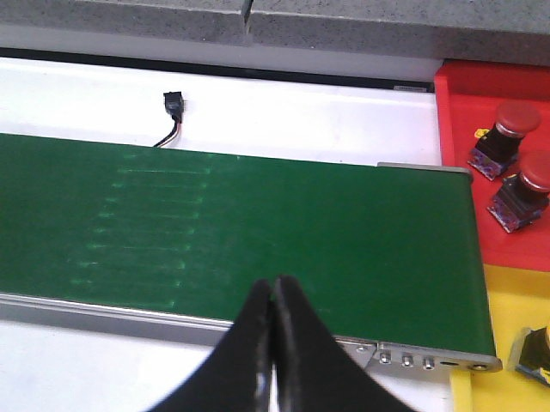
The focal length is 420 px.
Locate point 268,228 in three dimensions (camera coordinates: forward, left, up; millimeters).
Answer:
(333, 3, -26)

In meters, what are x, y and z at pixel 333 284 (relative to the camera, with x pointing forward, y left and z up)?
(0.306, -0.044, -0.064)

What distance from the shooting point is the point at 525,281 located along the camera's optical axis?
0.353 meters

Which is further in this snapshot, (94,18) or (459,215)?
(94,18)

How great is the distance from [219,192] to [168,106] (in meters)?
0.185

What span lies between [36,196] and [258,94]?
10.57 inches

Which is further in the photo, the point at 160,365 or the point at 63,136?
the point at 63,136

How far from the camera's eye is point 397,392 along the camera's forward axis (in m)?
0.327

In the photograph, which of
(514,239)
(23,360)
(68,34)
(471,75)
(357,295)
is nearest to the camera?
(357,295)

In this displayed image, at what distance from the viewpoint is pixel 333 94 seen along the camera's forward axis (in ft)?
1.672

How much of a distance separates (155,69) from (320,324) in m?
0.519

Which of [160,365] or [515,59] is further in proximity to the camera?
[515,59]

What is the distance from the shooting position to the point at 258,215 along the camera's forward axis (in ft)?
1.115

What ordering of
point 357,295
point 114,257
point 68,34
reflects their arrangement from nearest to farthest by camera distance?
point 357,295
point 114,257
point 68,34

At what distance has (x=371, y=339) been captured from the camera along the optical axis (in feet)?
0.931

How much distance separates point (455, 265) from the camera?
311 millimetres

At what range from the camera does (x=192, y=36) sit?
0.481 m

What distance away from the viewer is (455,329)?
286 millimetres

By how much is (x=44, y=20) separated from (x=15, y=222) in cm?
28.1

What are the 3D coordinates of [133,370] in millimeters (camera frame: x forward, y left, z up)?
(341, 111, -139)

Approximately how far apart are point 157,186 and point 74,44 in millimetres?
298

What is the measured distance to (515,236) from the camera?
1.294ft

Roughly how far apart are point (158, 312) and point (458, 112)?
38.9cm
